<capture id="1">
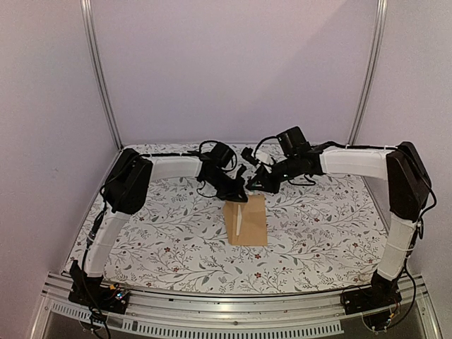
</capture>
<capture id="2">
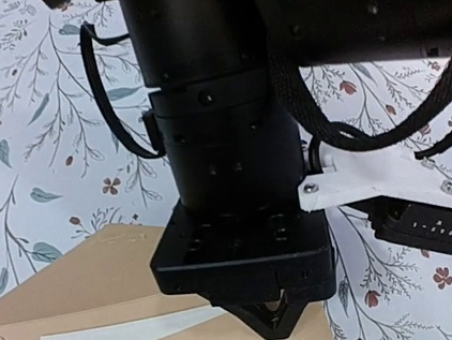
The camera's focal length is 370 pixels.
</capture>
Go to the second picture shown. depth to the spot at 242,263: 12.0cm
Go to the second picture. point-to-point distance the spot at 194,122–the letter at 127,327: 14.6cm
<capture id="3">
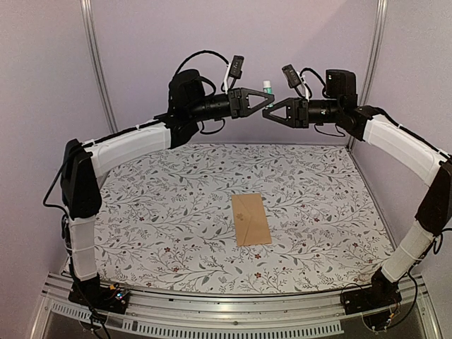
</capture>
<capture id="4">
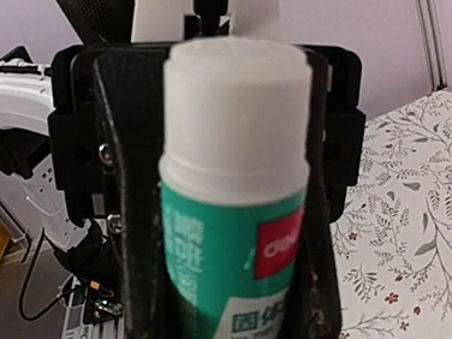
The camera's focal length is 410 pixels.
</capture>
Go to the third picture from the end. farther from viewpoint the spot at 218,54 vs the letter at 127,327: the letter at 127,327
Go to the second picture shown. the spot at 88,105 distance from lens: 28.4cm
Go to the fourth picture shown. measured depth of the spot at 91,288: 66.9cm
